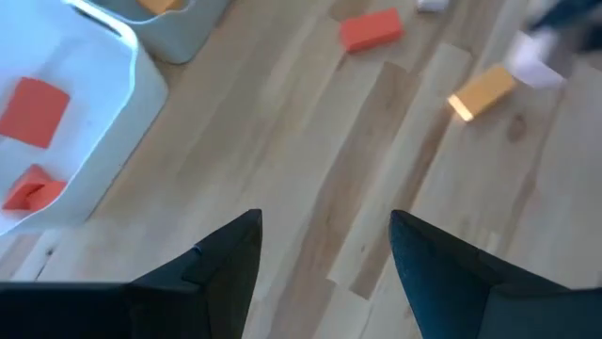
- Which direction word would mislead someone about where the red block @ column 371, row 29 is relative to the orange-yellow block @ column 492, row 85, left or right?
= right
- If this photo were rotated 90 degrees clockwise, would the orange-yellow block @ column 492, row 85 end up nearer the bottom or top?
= bottom
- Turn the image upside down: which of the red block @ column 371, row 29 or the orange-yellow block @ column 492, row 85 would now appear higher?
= the orange-yellow block
